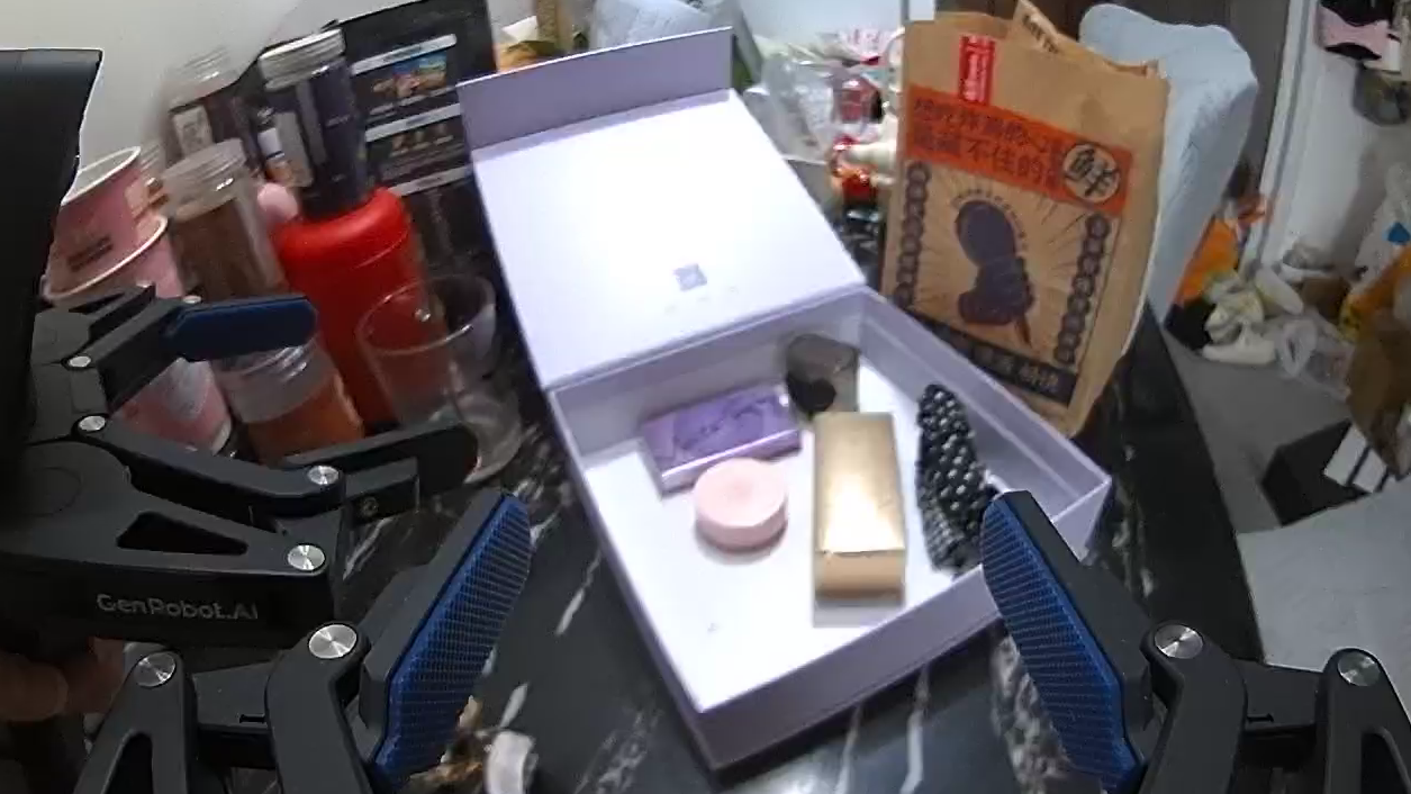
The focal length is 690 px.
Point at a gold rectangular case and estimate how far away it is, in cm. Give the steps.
Location: (858, 507)
Edges: (814, 507), (902, 506)
Apparent size = √((902 - 814)² + (507 - 506)²) = 88 px
Real size ≈ 4.3 cm
Distance = focal length · real size / apparent size = 690 · 4.3 / 88 = 33.7 cm
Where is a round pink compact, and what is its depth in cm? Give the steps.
Location: (740, 504)
Edges: (694, 512), (787, 502)
Apparent size = √((787 - 694)² + (512 - 502)²) = 94 px
Real size ≈ 4.9 cm
Distance = focal length · real size / apparent size = 690 · 4.9 / 94 = 36.0 cm
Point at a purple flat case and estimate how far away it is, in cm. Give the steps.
Location: (721, 434)
Edges: (648, 459), (791, 409)
Apparent size = √((791 - 648)² + (459 - 409)²) = 151 px
Real size ≈ 9.2 cm
Distance = focal length · real size / apparent size = 690 · 9.2 / 151 = 42.0 cm
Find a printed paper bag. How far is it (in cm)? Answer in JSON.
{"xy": [1019, 215], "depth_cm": 37.1}
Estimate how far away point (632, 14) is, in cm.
65.6
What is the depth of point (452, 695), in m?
0.079
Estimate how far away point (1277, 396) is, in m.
1.408
